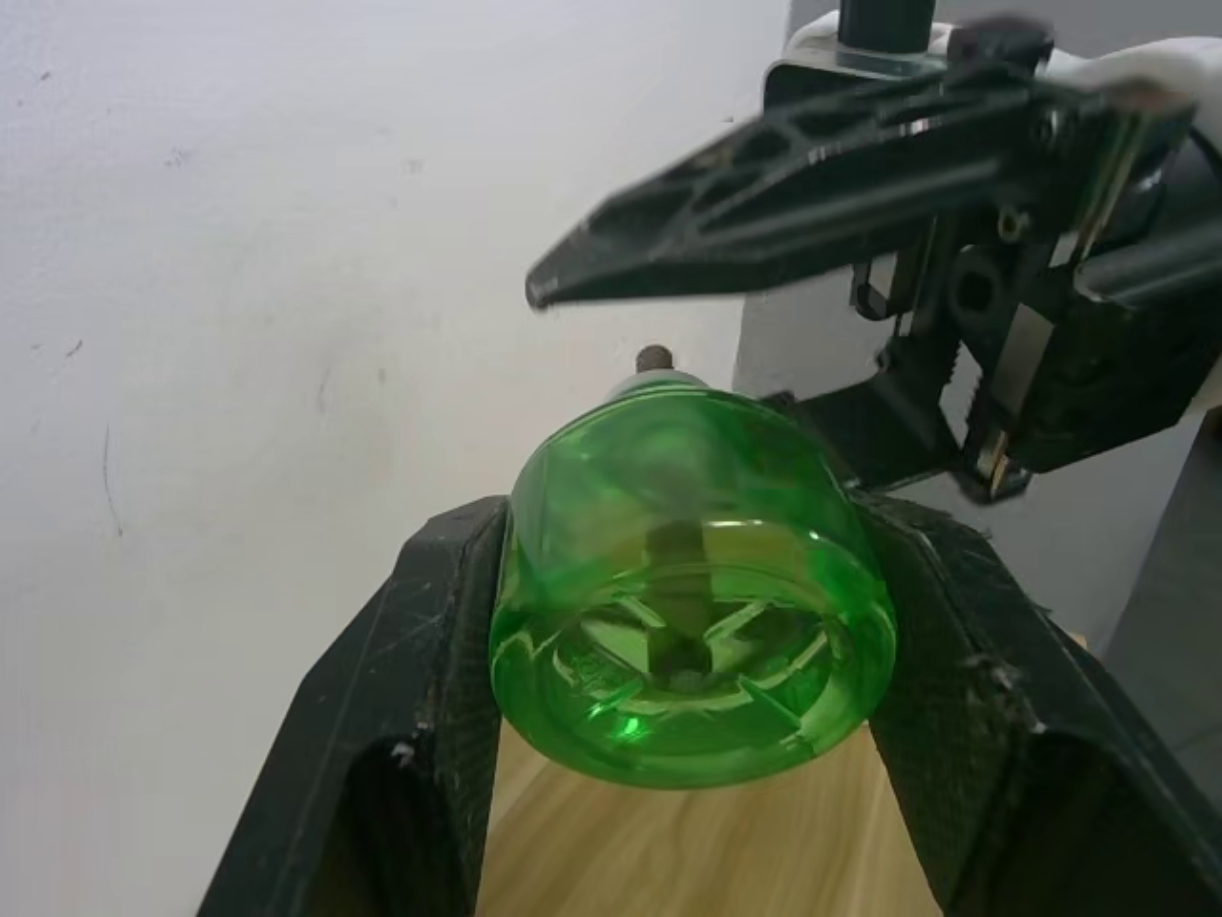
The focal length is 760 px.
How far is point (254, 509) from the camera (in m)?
0.31
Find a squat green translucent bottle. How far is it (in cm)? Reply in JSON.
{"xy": [694, 621], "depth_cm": 7.5}
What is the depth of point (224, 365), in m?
0.29
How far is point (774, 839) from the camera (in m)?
0.32
